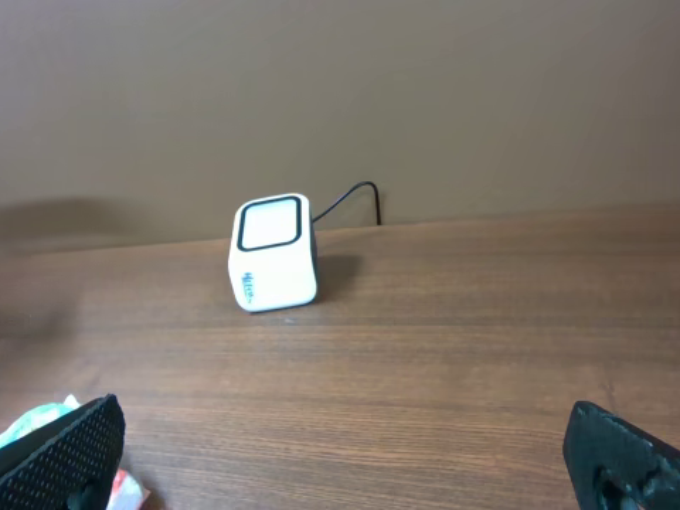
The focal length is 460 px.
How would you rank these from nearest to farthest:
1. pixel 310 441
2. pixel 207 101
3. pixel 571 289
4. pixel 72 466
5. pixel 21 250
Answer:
pixel 72 466 → pixel 310 441 → pixel 571 289 → pixel 207 101 → pixel 21 250

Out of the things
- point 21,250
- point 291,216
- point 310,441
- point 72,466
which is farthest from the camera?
point 21,250

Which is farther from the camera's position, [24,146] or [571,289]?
[24,146]

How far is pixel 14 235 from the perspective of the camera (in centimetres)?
81.9

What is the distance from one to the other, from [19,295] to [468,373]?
2.137ft

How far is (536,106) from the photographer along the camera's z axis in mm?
518

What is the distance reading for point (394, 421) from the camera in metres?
0.328

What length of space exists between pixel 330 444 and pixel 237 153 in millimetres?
438

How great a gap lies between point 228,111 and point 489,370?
1.513ft

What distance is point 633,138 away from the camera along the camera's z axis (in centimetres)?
51.1

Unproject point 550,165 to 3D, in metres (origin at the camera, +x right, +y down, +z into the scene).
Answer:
(0.253, -0.108, 0.546)

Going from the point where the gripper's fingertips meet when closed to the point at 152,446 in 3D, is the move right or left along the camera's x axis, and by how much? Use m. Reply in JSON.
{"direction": "left", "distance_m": 0.144}

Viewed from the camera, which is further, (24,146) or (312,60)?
(24,146)

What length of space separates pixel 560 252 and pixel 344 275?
23.6 cm

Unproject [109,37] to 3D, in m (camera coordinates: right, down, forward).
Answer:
(-0.300, -0.284, 0.596)

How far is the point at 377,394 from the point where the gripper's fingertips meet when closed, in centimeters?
27.3

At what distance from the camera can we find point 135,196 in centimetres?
71.5

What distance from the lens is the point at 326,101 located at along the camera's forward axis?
22.51 inches

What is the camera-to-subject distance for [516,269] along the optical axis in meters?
0.473

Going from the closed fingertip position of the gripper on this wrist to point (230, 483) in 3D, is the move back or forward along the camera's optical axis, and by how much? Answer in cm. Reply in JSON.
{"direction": "forward", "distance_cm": 21.3}

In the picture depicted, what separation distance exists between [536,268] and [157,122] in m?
0.527

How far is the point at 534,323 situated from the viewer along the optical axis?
0.394 m

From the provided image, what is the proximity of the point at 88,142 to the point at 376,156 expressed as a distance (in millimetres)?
435

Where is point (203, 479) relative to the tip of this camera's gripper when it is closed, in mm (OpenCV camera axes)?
(-94, 120, 220)

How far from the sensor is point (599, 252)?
472 mm

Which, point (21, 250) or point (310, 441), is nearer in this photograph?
point (310, 441)

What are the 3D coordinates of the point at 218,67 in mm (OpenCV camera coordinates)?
(-154, -239, 583)
